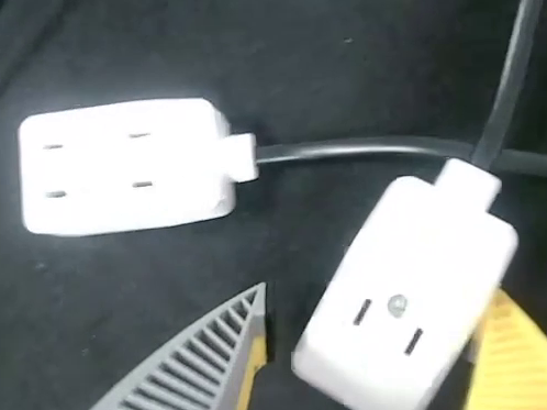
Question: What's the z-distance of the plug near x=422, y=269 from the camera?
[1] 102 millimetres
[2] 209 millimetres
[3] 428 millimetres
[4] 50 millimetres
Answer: [1]

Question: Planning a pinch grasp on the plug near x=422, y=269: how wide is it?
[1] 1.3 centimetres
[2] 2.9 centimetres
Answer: [2]

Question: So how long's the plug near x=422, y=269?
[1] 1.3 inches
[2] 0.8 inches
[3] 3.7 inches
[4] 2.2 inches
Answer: [4]

